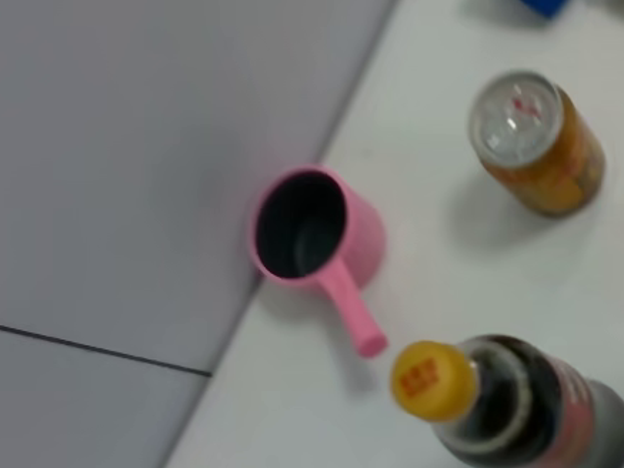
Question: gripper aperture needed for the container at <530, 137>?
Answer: That'd be about 0.058 m.

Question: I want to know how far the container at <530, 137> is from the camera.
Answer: 0.482 m from the camera.

